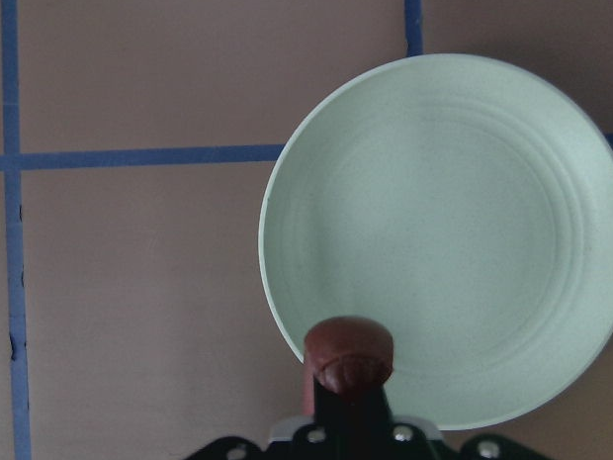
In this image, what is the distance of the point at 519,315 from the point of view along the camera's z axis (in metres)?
0.26

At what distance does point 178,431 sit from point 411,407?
137mm

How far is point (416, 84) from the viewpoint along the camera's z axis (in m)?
0.25

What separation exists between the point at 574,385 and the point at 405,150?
169mm

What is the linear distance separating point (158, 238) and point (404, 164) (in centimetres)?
15.0

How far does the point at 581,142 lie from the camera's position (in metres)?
0.24

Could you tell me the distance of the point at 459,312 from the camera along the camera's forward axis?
0.26m

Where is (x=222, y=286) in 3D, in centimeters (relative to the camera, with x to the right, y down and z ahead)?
(-4.9, 3.3, 27.0)

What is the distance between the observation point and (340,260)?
0.857ft

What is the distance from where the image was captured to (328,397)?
0.14 metres

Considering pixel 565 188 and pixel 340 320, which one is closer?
pixel 340 320

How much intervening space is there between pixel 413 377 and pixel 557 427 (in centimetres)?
9.3

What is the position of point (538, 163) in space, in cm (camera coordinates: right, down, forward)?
(13.0, -3.7, 25.5)

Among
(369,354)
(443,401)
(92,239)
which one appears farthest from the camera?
(92,239)

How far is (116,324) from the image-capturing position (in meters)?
0.27

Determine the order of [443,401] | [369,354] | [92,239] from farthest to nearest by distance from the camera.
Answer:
[92,239]
[443,401]
[369,354]

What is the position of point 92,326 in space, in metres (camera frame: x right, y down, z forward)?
(-0.127, 0.058, 0.273)

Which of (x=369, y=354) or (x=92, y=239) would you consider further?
(x=92, y=239)

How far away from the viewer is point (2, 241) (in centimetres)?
27.4

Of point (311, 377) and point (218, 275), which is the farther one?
point (218, 275)

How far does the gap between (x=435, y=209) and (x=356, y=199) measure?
46 millimetres

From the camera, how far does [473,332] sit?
0.26m

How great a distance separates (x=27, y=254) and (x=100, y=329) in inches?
2.47
